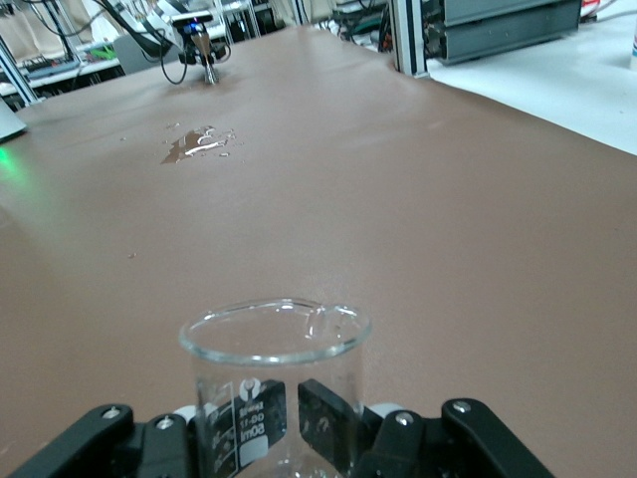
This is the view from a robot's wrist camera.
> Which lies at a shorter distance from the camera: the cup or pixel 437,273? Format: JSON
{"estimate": "cup"}
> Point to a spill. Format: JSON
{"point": [194, 144]}
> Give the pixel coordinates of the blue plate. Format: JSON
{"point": null}
